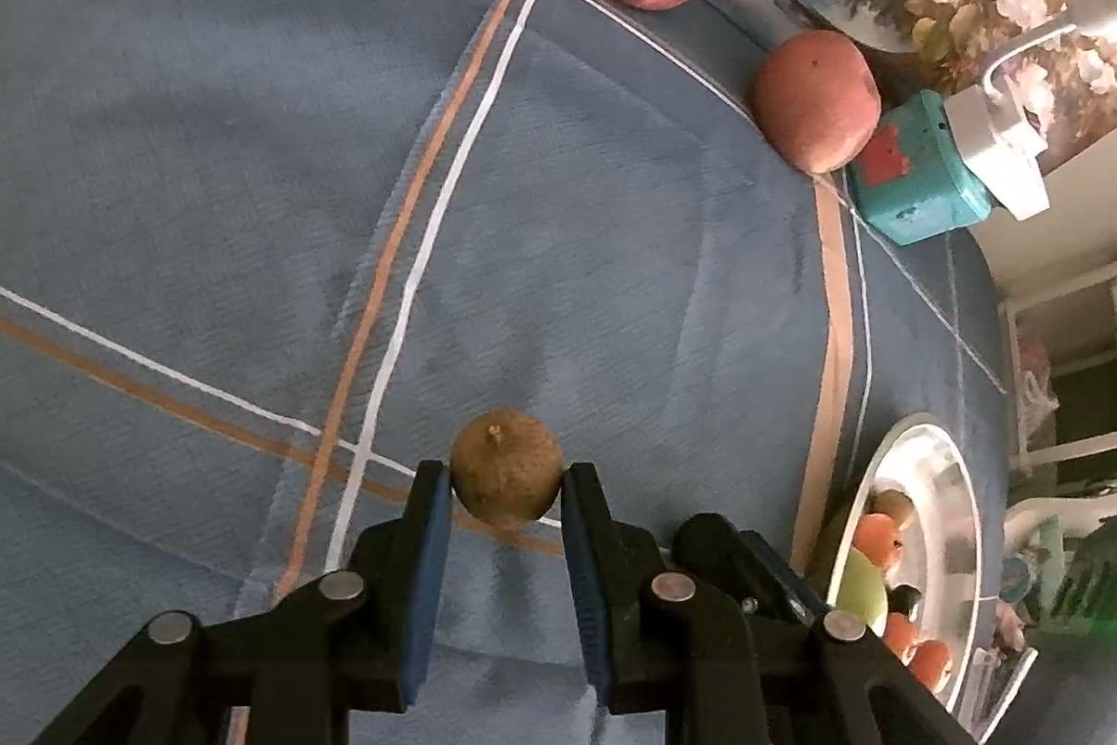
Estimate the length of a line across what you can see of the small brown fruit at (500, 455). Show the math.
Actual size: about 2.6 cm
Edge pixels: (480, 414), (533, 522)
Size in the image = sqrt((533 - 480)^2 + (522 - 414)^2) = 120 px
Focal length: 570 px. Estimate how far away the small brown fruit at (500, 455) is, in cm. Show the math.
Depth = focal length * actual size / size in the image = 570 * 2.6 / 120 = 12.3 cm
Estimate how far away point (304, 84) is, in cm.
16.3
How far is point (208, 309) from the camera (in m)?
0.14
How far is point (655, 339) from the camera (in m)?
0.20
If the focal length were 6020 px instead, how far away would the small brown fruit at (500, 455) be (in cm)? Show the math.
Depth = focal length * actual size / size in the image = 6020 * 2.6 / 120 = 130.4 cm
